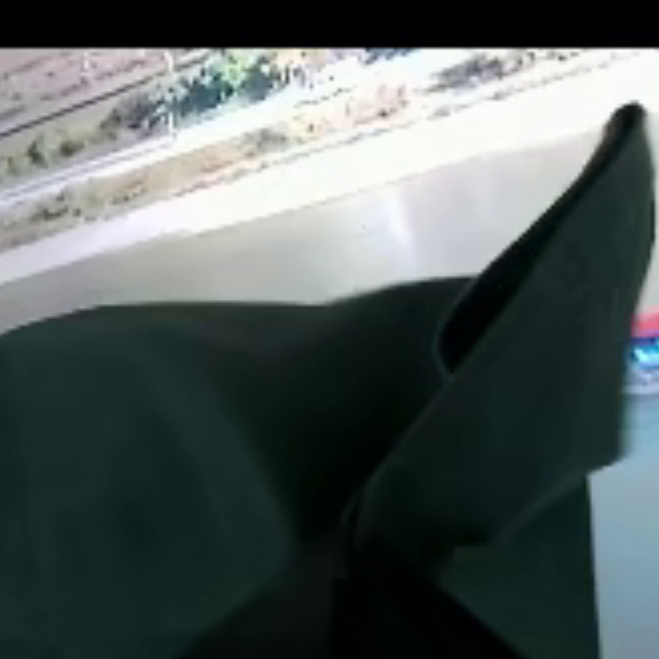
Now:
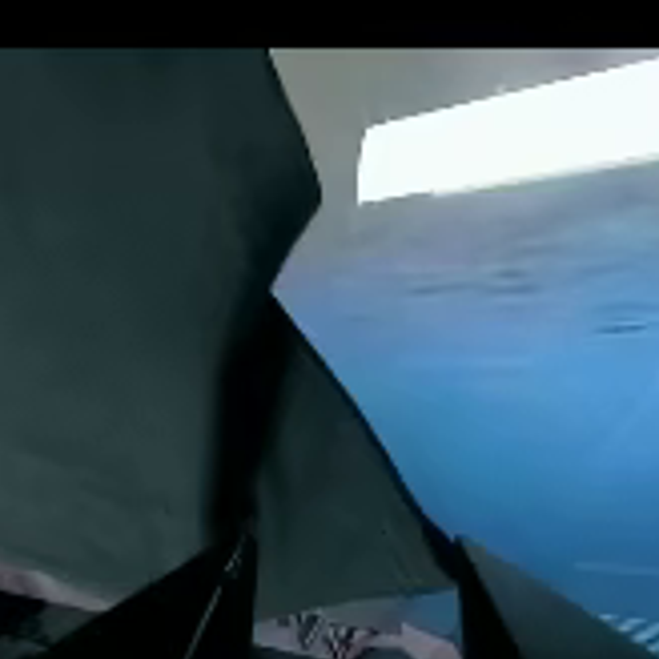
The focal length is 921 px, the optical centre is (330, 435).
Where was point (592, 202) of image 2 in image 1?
out of view
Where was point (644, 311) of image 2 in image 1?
out of view
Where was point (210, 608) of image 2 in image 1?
on the gripper
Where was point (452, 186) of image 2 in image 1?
out of view
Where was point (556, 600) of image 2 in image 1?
on the gripper
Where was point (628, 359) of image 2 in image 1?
out of view
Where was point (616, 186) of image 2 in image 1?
out of view
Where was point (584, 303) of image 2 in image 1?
out of view
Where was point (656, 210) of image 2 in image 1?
out of view
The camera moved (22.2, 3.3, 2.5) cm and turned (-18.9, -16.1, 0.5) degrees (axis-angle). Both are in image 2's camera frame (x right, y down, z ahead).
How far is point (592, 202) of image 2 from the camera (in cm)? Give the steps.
In image 1: out of view, so can't triangulate
Depth by eye ~ 20.0 cm
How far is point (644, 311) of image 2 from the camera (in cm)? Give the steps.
In image 1: out of view, so can't triangulate
Depth by eye ~ 20.5 cm
